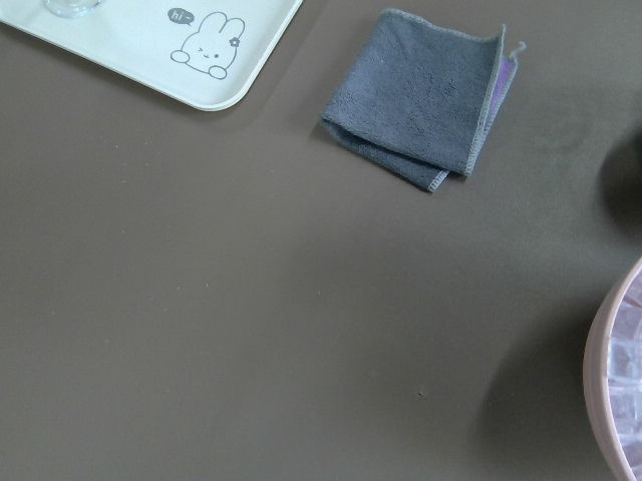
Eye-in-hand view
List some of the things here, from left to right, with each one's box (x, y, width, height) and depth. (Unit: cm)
white bunny tray: [0, 0, 303, 110]; 42.1 cm
gray microfiber cloth: [321, 9, 205, 182]; 37.5 cm
pink round container: [583, 259, 59, 222]; 23.2 cm

